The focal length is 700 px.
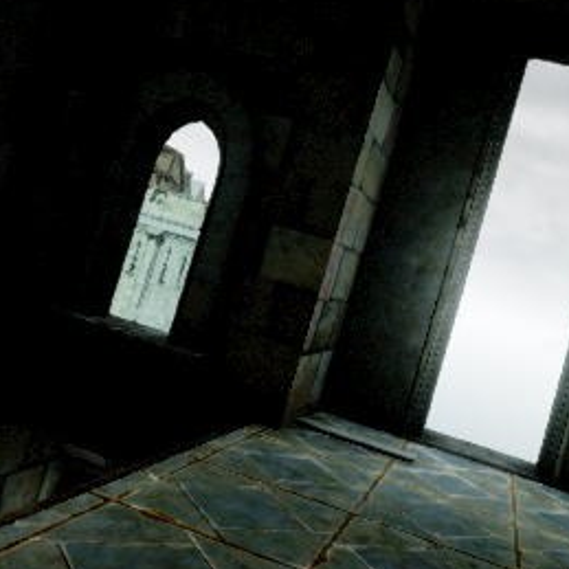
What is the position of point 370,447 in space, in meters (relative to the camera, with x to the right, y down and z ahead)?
(0.71, 1.27, 5.57)

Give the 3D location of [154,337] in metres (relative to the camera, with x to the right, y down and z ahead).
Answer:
(-0.97, 0.40, 5.77)

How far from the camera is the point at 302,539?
3.42m

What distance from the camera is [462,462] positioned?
597cm

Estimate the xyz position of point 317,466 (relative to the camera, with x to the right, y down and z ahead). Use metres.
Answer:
(0.25, 1.19, 4.71)

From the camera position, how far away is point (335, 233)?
211 inches

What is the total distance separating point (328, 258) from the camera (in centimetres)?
535

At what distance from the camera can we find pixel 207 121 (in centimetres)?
583

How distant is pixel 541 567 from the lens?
383 centimetres

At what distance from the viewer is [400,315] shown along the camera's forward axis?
251 inches

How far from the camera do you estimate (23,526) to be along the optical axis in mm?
2897

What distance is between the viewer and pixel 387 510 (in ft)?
13.6
